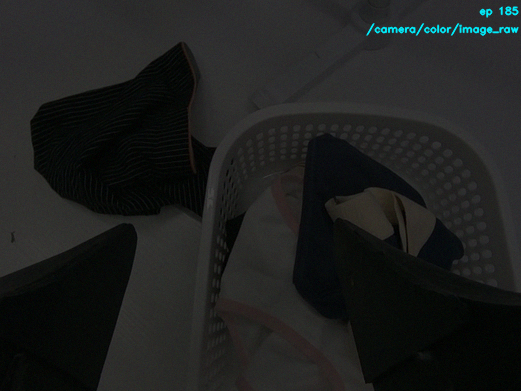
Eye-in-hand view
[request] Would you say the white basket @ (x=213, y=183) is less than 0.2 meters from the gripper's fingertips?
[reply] Yep
